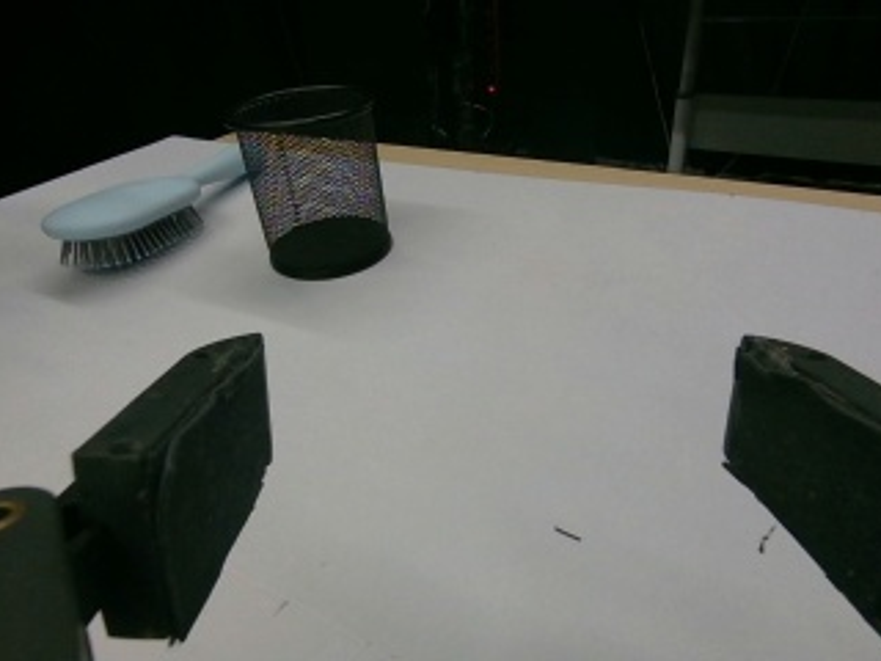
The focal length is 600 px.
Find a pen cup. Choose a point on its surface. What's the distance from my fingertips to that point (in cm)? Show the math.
Where the fingertips would meet: at (492, 364), depth ~ 11.2 cm
Pen cup: at (301, 128), depth ~ 32.3 cm
Forward = object depth - fingertip depth = 32.3 - 11.2 = 21.1 cm
Right of the fingertips ~ -8.6 cm
Down from the fingertips ~ -11.5 cm
Total distance = sqrt(forward**2 + right**2 + down**2) = sqrt(21.1**2 + (-8.6)**2 + (-11.5)**2) = 25.5 cm
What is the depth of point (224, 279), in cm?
39.0
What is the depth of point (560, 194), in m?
0.456
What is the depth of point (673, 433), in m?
0.244
